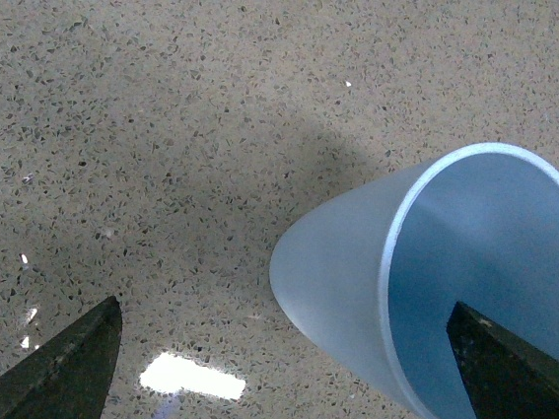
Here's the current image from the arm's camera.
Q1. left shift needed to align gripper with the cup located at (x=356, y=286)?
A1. no

